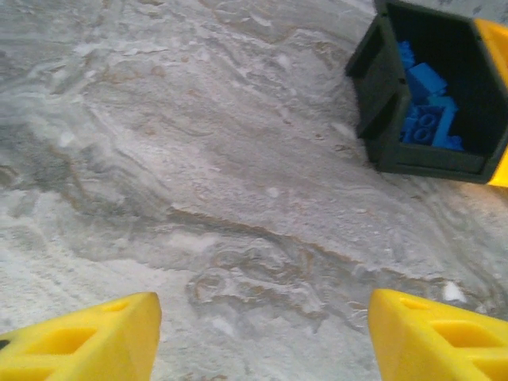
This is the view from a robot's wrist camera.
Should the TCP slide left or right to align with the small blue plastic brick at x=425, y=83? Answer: Pretty sure it's right.
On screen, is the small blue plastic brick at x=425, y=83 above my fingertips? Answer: Yes.
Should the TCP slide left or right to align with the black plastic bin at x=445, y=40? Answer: Pretty sure it's right.
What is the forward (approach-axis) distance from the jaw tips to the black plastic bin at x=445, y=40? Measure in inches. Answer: 12.8 in ahead.
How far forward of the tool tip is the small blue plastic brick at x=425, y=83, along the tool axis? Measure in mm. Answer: Looks like 289 mm.
